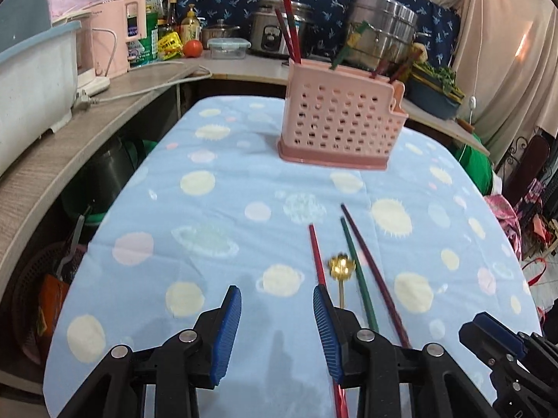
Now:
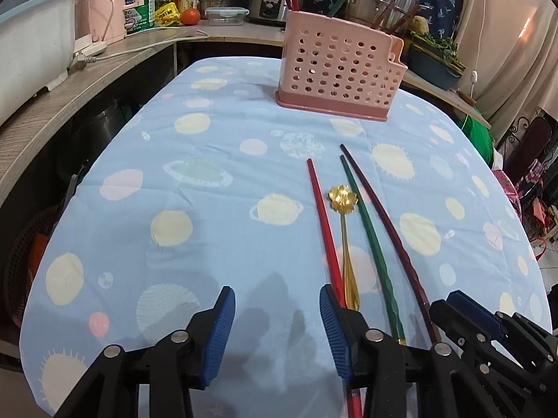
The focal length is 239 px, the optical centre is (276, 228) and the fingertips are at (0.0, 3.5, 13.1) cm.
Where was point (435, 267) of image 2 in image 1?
[425, 324]
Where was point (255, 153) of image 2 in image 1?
[259, 219]
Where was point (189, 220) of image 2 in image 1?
[200, 292]
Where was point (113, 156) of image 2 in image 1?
[123, 215]
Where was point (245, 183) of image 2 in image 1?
[251, 253]
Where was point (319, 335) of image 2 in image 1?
[318, 390]
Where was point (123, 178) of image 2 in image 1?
[134, 242]
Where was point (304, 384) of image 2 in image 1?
out of view
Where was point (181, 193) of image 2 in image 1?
[191, 263]
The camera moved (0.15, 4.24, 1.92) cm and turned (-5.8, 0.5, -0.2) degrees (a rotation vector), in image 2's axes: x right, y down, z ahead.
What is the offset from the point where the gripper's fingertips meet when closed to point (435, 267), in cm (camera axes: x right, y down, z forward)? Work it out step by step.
In image 1: (425, 324)
Lens distortion: too large to triangulate
Depth ≈ 18.9 cm
Right of the camera ≈ 15.2 cm
Down from the camera ≈ 3.7 cm
From the fingertips = (right, down, depth) - fingertips = (15.2, 3.7, 18.9) - (0.0, 3.5, 13.1) = (15.2, 0.2, 5.8) cm
Between the fingers? no
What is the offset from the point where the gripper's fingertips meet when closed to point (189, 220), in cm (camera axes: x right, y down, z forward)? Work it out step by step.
In image 1: (200, 292)
Lens distortion: too large to triangulate
Depth ≈ 18.4 cm
Right of the camera ≈ -7.1 cm
Down from the camera ≈ -0.6 cm
From the fingertips = (right, down, depth) - fingertips = (-7.1, -0.6, 18.4) - (0.0, 3.5, 13.1) = (-7.1, -4.1, 5.3) cm
Between the fingers? no
